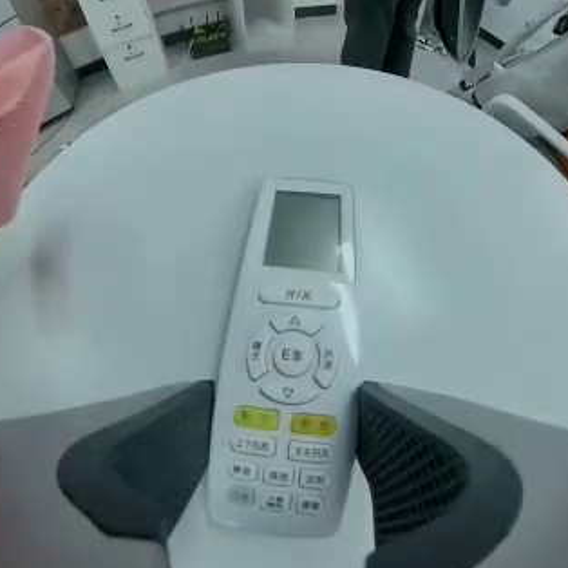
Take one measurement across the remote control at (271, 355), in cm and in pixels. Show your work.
Real size ≈ 5.5 cm
Edge pixels: (224, 351), (357, 363)
Size in the image = √((357 − 224)² + (363 − 351)²) = 134 px
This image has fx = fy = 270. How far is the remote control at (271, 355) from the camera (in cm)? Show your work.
Distance from the camera = focal length × real size ÷ size in the image = 270 × 5.5 ÷ 134 = 11.1 cm
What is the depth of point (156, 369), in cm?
11.1
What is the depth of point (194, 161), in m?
0.167
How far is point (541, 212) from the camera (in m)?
0.138
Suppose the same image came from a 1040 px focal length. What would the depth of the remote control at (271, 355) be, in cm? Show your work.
Distance from the camera = focal length × real size ÷ size in the image = 1040 × 5.5 ÷ 134 = 42.7 cm
